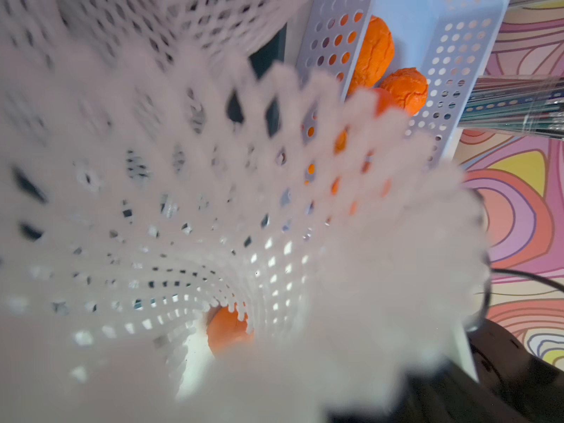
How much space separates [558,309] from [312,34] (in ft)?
2.395

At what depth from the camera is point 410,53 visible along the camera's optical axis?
34.2 cm

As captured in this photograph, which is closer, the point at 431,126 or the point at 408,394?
the point at 408,394

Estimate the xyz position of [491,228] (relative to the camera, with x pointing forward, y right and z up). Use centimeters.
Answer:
(59.1, 52.3, -4.0)

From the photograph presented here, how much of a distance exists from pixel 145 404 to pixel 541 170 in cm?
76.3

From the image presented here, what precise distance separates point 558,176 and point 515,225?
0.394 feet

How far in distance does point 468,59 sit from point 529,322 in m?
0.584

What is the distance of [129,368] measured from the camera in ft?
0.242

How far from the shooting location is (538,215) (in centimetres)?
52.5

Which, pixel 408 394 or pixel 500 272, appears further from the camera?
pixel 500 272

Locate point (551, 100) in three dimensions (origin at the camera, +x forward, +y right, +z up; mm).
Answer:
(331, 380, 146)

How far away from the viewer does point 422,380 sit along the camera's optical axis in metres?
0.073

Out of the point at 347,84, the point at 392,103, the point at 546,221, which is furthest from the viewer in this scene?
the point at 546,221

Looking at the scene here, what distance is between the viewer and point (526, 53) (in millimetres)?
528

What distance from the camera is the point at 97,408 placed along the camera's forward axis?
0.062 m

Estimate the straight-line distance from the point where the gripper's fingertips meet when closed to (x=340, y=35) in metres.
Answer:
0.220

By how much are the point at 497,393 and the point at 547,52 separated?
71.9cm

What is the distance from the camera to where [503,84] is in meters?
0.375

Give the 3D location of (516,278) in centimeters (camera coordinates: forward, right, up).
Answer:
(56.1, 55.4, -14.7)

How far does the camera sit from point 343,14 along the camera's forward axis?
0.195 metres

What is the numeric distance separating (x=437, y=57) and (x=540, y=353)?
0.655 m

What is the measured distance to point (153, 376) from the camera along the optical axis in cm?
8.7

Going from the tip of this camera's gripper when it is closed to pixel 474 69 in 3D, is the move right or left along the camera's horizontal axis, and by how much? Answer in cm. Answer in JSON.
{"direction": "right", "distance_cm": 26.4}

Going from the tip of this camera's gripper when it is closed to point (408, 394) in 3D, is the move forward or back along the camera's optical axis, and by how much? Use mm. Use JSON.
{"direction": "back", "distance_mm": 23}

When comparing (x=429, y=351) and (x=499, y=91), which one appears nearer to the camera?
(x=429, y=351)

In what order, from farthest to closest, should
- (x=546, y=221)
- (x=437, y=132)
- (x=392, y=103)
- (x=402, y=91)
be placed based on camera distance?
(x=546, y=221), (x=437, y=132), (x=402, y=91), (x=392, y=103)

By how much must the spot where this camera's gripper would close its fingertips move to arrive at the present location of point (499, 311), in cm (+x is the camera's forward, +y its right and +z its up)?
(49.7, 54.1, -18.4)
